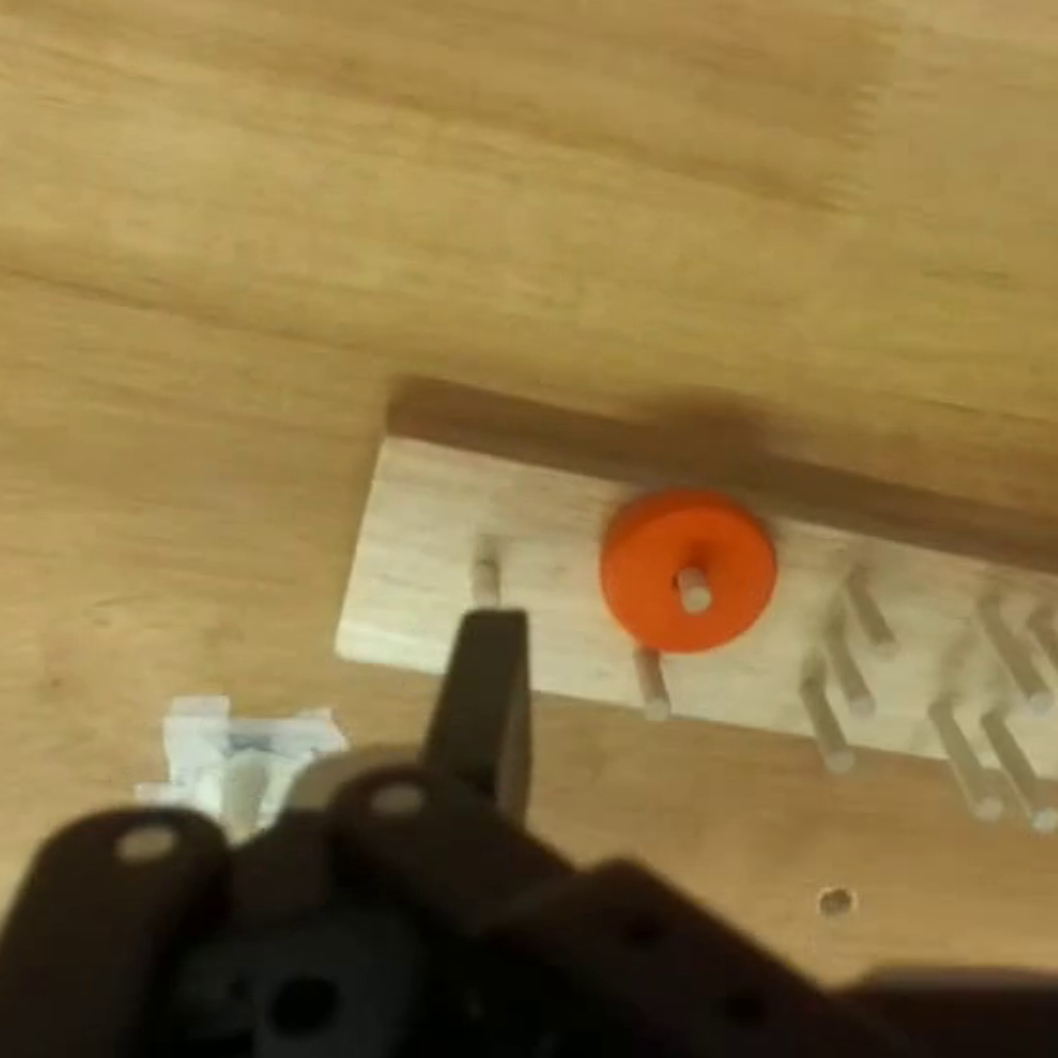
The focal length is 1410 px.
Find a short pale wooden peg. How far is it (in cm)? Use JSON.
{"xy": [968, 771], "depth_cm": 31.2}
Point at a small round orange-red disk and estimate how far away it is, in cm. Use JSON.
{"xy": [687, 554], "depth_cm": 28.2}
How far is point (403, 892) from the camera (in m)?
0.104
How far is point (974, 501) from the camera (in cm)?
31.4
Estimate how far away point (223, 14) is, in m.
0.246
